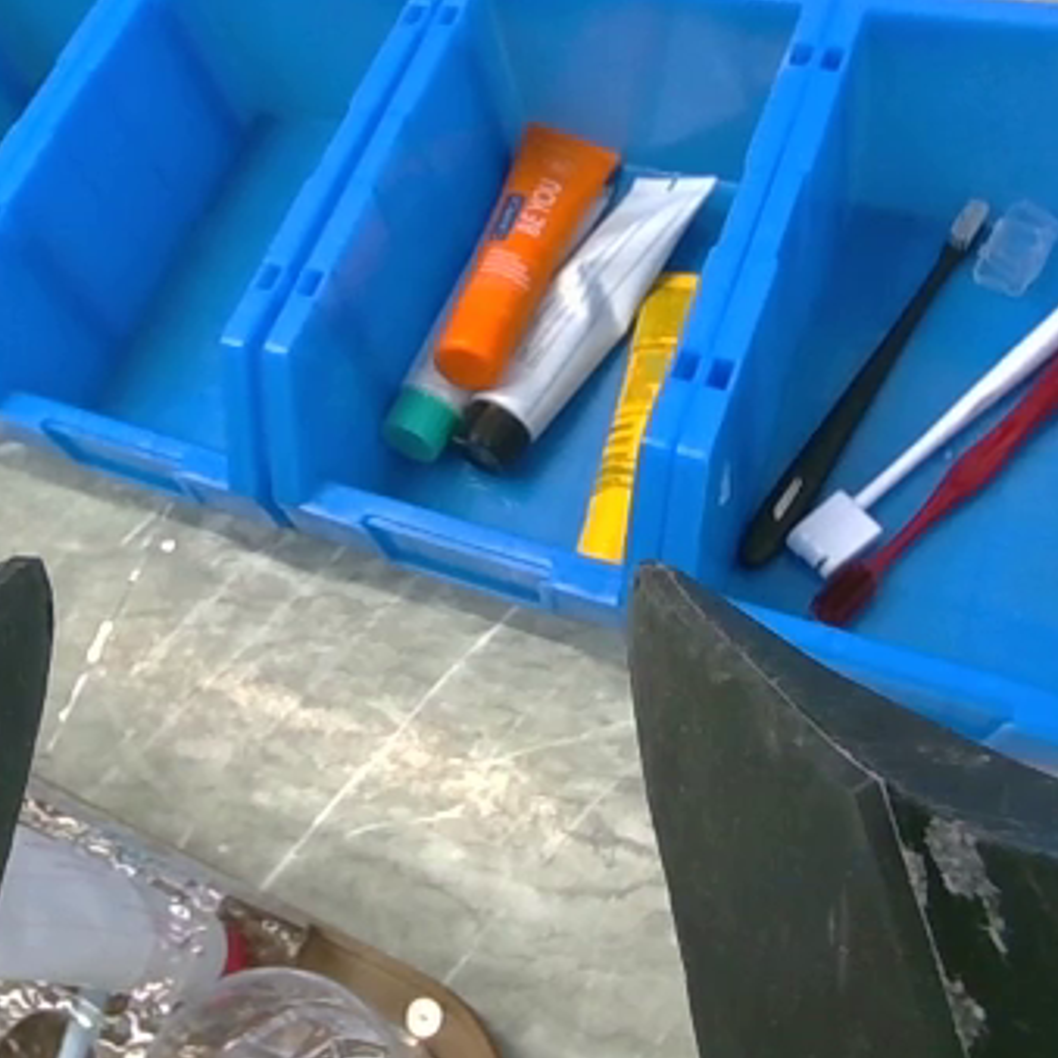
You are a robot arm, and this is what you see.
the white toothpaste at x=597, y=291, width
[a] 1.4 in [b] 3.2 in [c] 2.1 in
a
the orange tube at x=557, y=179, width
[a] 0.6 in [b] 1.3 in [c] 0.3 in
b
From this vantage point, how far off is the orange tube at x=557, y=179?
[a] 4.8 in [b] 10.2 in [c] 21.5 in
c
